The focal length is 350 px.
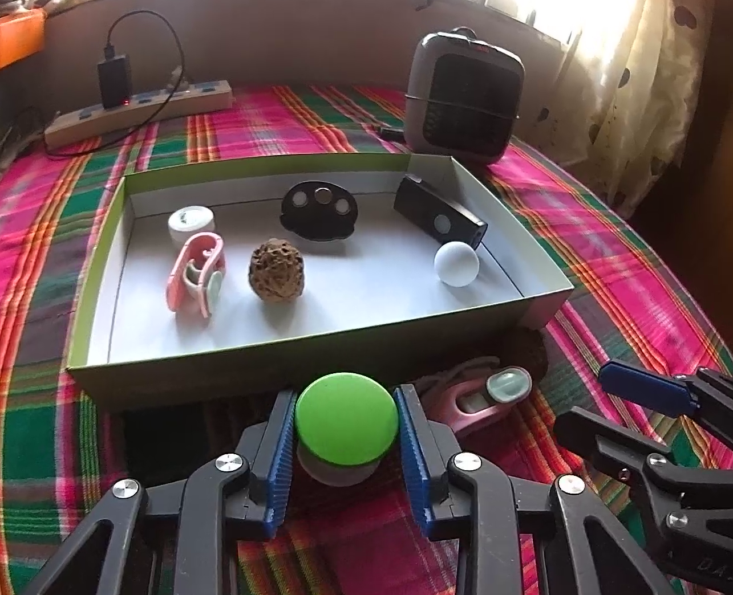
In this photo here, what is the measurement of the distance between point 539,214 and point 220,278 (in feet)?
0.935

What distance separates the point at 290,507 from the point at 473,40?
15.08 inches

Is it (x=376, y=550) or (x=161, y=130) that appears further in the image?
(x=161, y=130)

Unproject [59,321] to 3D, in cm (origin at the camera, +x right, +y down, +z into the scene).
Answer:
(-16.7, 1.2, 13.8)

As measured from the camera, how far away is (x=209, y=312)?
0.156 metres

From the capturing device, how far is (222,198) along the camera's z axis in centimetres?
21.5

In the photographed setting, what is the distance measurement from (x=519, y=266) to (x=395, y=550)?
0.179 meters

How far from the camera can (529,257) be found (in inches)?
8.01

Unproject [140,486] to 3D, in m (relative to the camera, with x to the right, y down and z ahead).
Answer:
(-0.053, 0.045, 0.061)

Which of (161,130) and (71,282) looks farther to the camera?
(161,130)

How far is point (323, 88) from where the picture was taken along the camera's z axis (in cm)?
49.7

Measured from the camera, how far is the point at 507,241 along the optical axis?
22.0cm

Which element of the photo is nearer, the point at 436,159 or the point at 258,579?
the point at 258,579

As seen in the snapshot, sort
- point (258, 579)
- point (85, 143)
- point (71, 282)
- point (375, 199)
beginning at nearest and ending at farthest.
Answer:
point (258, 579)
point (71, 282)
point (375, 199)
point (85, 143)

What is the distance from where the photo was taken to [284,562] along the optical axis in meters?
0.096

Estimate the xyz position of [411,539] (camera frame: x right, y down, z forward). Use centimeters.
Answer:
(1.8, 9.1, 10.9)

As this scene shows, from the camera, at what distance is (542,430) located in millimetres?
151

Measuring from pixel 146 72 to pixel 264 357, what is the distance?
558mm

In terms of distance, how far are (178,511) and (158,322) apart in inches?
4.50

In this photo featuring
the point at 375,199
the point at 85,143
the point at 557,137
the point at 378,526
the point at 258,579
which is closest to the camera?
the point at 258,579

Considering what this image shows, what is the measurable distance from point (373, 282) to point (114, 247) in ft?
0.486

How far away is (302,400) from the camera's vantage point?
10.6 centimetres

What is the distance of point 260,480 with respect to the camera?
0.071m
